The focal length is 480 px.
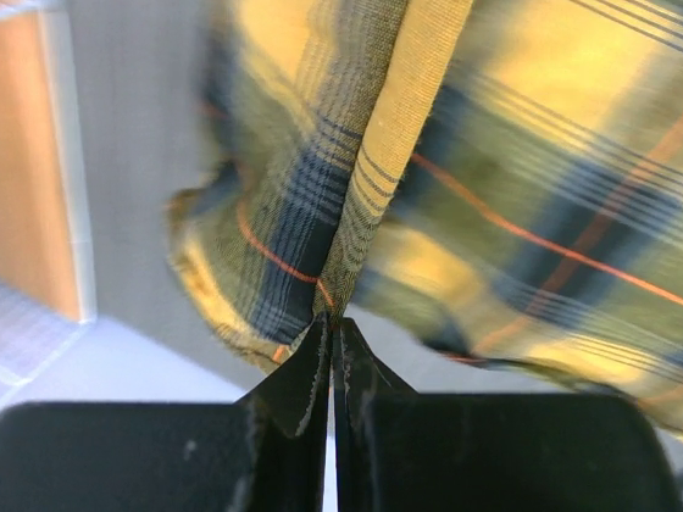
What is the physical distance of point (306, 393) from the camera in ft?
0.28

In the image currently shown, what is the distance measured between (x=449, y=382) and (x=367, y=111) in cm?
23.5

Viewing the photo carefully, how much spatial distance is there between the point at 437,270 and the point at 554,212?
0.237 ft

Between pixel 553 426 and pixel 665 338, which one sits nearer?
pixel 553 426

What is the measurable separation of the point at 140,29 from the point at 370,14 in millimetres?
165

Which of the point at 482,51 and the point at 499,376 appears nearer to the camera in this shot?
the point at 482,51

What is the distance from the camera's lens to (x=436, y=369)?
329mm

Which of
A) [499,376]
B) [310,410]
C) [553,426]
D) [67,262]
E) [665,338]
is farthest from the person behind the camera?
[67,262]

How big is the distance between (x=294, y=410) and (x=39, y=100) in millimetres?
312

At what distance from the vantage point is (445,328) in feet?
0.95

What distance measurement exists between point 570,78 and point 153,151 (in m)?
0.24

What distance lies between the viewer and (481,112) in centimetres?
19.7

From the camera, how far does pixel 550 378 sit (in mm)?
281

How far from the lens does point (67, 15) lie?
262mm

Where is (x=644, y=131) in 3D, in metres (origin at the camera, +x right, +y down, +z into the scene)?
(0.115, -0.047, 0.179)

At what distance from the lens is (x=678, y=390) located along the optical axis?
24.9 cm

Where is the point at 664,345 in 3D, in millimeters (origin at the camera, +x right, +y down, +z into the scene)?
(160, 44, 232)

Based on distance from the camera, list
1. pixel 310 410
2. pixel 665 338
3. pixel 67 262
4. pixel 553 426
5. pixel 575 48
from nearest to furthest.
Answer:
pixel 553 426 → pixel 310 410 → pixel 575 48 → pixel 665 338 → pixel 67 262

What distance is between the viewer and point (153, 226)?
1.128ft

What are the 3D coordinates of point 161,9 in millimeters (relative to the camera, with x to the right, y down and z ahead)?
(-90, -124, 241)

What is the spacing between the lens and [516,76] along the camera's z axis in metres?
0.19

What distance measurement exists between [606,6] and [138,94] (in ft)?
0.78
